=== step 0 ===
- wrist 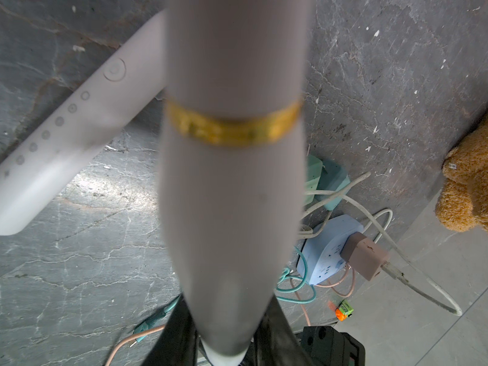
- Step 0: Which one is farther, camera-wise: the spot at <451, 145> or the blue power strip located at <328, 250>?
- The spot at <451, 145>
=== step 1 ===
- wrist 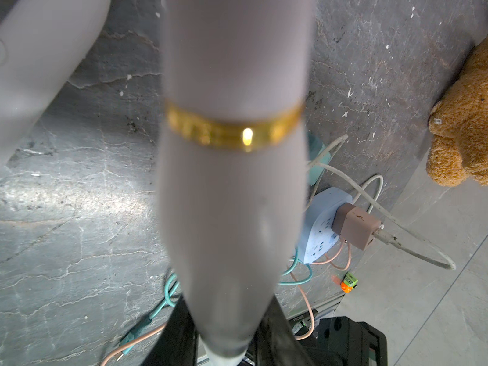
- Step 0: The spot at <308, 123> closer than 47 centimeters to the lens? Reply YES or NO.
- YES
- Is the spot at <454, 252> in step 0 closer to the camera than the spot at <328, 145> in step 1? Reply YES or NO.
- NO
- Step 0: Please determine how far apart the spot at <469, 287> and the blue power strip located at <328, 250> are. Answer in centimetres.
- 55.8 centimeters
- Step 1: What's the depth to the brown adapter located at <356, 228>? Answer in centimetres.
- 27.8 centimeters
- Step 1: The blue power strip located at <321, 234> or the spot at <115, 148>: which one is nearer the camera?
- The spot at <115, 148>
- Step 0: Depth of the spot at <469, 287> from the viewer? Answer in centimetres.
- 57.8 centimeters
